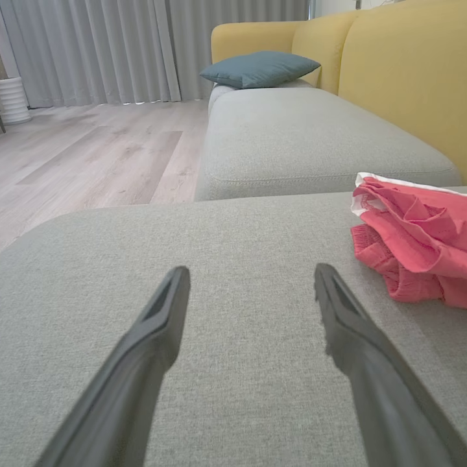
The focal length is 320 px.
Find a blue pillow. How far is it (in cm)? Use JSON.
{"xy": [259, 68], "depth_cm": 155.3}
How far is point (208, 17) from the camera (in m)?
3.119
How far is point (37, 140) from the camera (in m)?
2.239
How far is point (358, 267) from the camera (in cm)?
29.5
